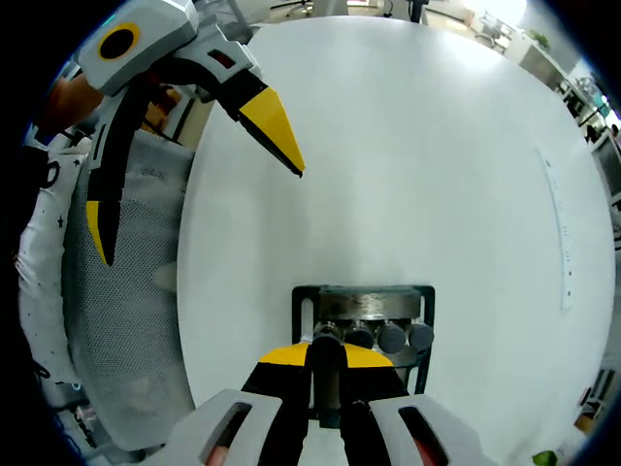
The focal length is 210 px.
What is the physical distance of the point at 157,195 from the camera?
0.693 feet

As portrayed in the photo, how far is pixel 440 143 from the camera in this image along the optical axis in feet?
0.656

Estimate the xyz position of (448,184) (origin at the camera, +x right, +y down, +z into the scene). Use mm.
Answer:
(143, -71, 193)

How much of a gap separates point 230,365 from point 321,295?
151 millimetres

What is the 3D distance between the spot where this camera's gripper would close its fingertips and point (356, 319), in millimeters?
30

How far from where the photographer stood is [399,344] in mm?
119

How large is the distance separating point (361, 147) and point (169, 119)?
1735 mm

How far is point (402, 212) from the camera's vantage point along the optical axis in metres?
0.195

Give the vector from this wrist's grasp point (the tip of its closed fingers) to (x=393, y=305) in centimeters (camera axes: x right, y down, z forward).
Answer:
(4.9, -1.9, 1.7)

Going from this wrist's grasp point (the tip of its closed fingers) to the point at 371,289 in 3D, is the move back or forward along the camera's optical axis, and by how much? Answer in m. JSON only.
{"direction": "forward", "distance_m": 0.029}

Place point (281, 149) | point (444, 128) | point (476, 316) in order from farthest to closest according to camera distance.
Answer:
point (444, 128)
point (476, 316)
point (281, 149)

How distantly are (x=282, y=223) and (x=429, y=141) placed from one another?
7.89 inches

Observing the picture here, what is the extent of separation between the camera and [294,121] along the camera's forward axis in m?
0.223

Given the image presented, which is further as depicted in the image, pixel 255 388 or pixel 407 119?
pixel 407 119

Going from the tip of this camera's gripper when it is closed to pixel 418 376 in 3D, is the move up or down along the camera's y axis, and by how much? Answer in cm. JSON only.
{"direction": "down", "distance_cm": 7.2}

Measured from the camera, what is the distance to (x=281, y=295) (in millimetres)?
198

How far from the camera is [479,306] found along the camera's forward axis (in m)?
0.172

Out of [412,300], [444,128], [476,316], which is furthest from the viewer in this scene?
[444,128]

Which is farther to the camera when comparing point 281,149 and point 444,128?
point 444,128

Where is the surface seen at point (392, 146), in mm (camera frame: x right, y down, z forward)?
(81, -116, 206)

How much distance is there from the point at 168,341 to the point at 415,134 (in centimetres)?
42.3

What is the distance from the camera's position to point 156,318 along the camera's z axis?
20.1 cm

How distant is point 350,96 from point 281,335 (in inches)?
11.96

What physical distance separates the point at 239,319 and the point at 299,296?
74 millimetres

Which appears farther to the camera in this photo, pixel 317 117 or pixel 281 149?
pixel 317 117

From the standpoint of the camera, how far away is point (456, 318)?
6.86 inches

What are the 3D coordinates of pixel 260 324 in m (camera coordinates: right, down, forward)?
(-0.063, 0.079, 0.196)
